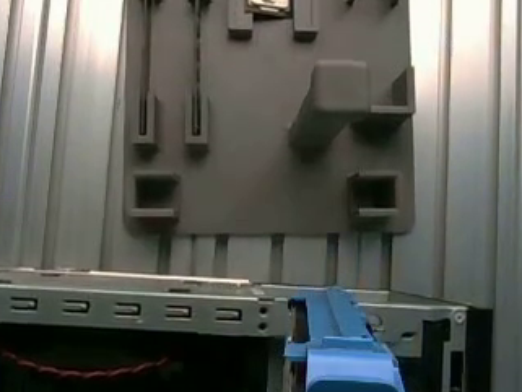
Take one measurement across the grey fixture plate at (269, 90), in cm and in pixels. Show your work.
True size ≈ 20.3 cm
Opposite edges: (124, 91), (413, 91)
Apparent size = 413 - 124 = 289 px
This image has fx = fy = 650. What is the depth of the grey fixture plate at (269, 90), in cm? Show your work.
Depth = focal length × true size / apparent size = 650 × 20.3 / 289 = 45.7 cm
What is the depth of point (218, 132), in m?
0.458
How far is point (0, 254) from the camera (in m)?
0.444
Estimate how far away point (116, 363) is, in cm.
28.7
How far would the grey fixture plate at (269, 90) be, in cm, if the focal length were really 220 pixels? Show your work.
Depth = focal length × true size / apparent size = 220 × 20.3 / 289 = 15.5 cm
